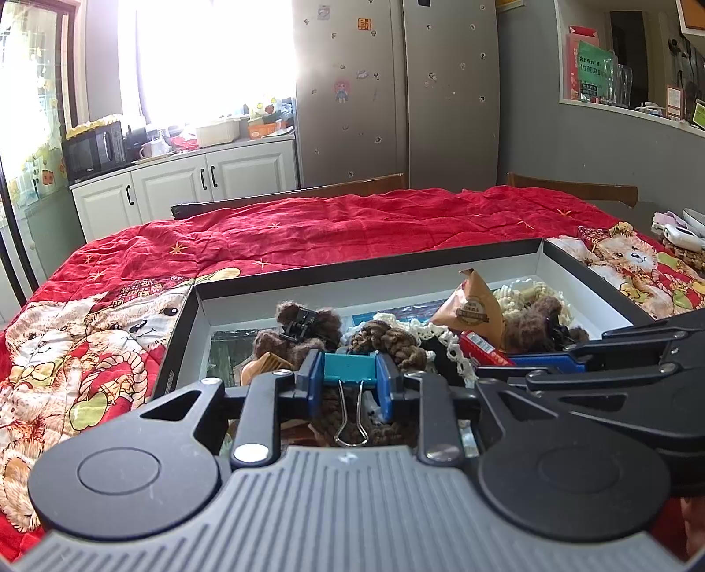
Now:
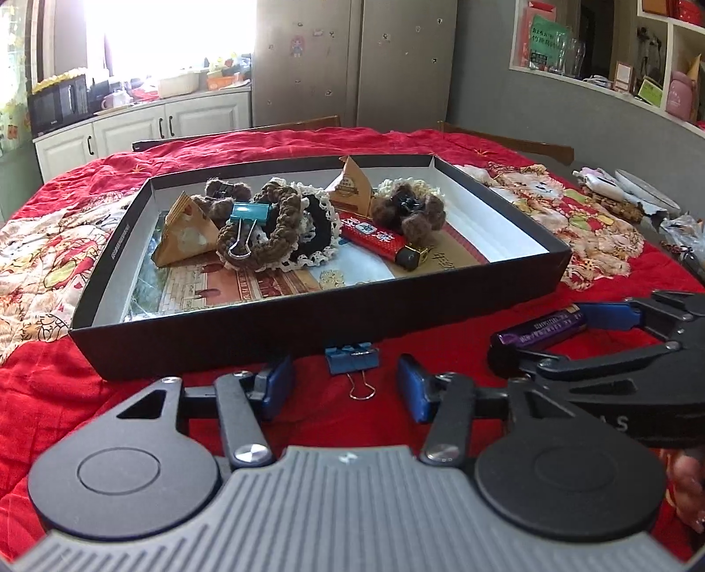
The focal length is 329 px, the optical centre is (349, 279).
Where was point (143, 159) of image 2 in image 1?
[184, 233]
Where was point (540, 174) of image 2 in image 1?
[629, 236]
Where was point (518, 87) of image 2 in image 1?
[571, 122]
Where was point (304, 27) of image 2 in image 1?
[347, 70]
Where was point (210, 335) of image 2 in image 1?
out of view
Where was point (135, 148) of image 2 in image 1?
[175, 213]
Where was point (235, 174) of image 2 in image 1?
[307, 279]
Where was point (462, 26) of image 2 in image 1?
[505, 59]
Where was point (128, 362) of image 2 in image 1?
out of view
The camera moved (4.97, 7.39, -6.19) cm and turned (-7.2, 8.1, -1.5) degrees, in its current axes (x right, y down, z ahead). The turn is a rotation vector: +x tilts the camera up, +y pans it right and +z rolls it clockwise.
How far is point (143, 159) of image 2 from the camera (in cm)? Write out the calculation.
Match in image 1: (184, 233)
Lens distortion: too large to triangulate
Depth by eye ~ 43.6 cm
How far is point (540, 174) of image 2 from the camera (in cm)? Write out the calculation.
Match in image 1: (629, 236)
Lens distortion: too large to triangulate
Depth by eye ~ 46.6 cm
